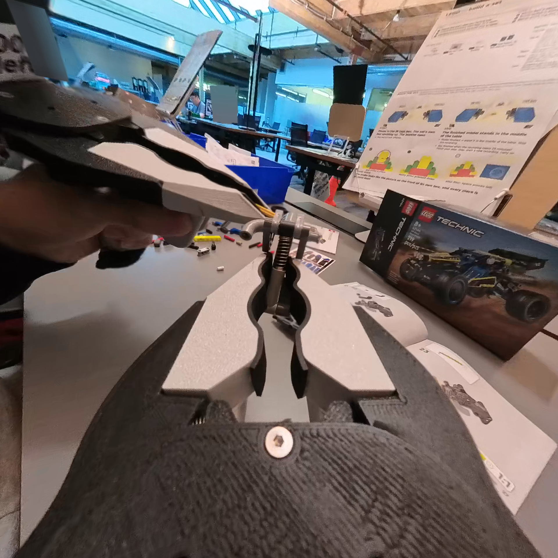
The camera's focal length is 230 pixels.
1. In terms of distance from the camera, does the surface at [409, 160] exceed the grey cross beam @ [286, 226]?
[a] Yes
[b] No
a
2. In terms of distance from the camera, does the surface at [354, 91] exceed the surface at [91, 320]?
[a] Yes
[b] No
a
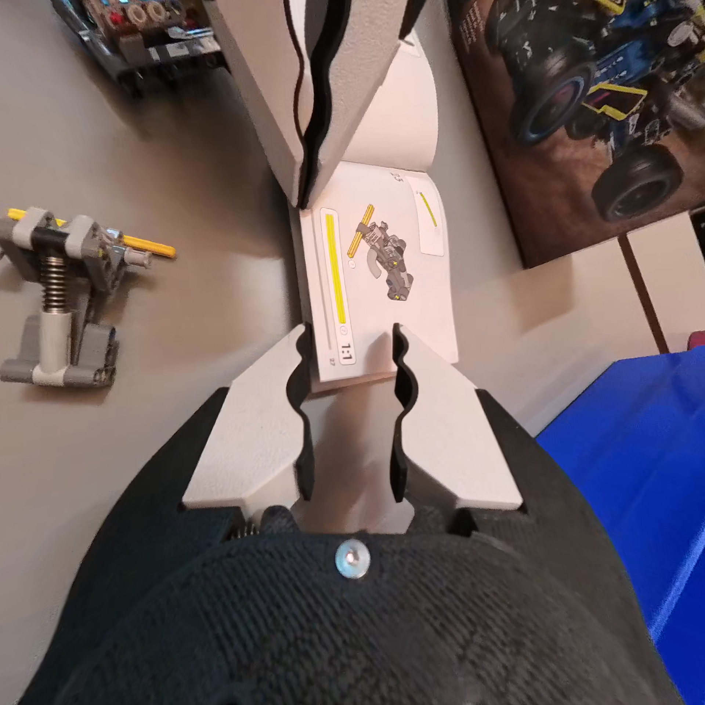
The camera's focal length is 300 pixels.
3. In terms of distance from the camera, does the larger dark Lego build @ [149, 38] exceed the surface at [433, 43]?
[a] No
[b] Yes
a
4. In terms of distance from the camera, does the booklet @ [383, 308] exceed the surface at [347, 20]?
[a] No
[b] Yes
b
